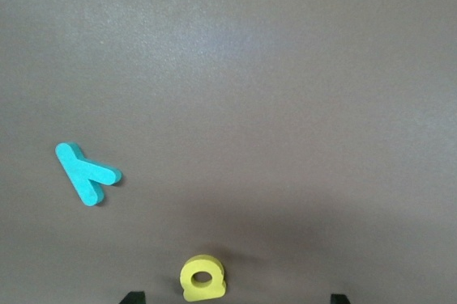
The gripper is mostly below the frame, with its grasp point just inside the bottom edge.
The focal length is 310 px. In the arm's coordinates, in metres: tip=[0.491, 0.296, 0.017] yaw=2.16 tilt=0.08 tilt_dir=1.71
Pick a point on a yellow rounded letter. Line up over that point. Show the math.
Yellow rounded letter: pixel (203, 280)
Where the gripper would land: (240, 279)
Offset right in the picture ≈ -0.021 m
Offset up in the picture ≈ 0.002 m
Picture right, in the arm's axes = (cos(yaw), sin(yaw)) = (cos(2.16), sin(2.16)) = (-0.556, 0.831)
Picture up, in the arm's axes = (-sin(yaw), cos(yaw)) = (-0.831, -0.556)
Move = offset right × picture right + offset up × picture up = -0.021 × (-0.556, 0.831) + 0.002 × (-0.831, -0.556) = (0.010, -0.019) m
Target = tip + move = (0.491, 0.296) + (0.010, -0.019) = (0.501, 0.277) m
Distance to move = √(0.010² + (-0.019)²) = 0.021 m
Lined up to begin with (within 0.02 m)? 0.021 ≥ 0.02, so no
